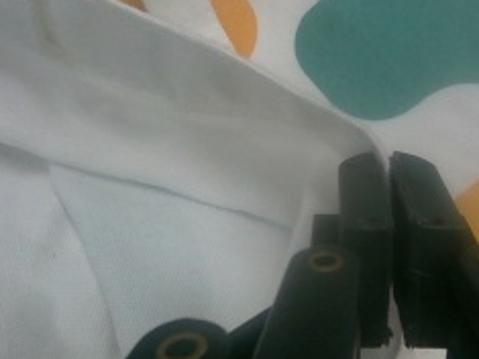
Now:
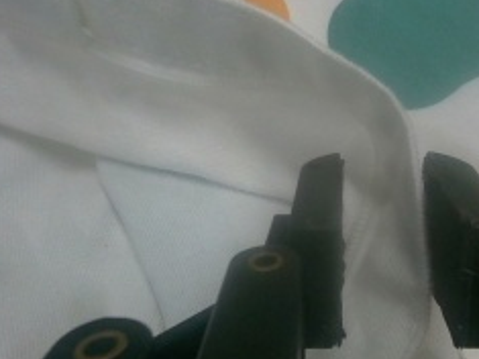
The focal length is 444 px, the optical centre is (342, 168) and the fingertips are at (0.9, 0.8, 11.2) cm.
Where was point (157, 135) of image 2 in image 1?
[122, 148]
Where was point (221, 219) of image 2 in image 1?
[183, 229]
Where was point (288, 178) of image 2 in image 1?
[253, 194]
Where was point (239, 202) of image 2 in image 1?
[202, 214]
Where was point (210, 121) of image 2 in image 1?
[177, 140]
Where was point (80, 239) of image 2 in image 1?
[27, 247]
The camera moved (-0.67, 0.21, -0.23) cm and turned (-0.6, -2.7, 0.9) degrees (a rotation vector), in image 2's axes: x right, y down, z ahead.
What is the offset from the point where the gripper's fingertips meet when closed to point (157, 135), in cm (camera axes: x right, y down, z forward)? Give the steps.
In image 1: (122, 148)
Lens distortion: too large to triangulate
Depth by eye ≈ 14.5 cm
Right of the camera = (x - centre x) * depth / focal length = (157 - 342) * 14.5 / 444 = -6.0 cm
Down from the camera = (y - centre y) * depth / focal length = (135 - 168) * 14.5 / 444 = -1.1 cm
From the fingertips = (right, down, depth) - fingertips = (-6.0, -1.1, 14.5) - (0.9, 0.8, 11.2) = (-6.9, -1.9, 3.3) cm
Would closing now pinch that exact spot? no
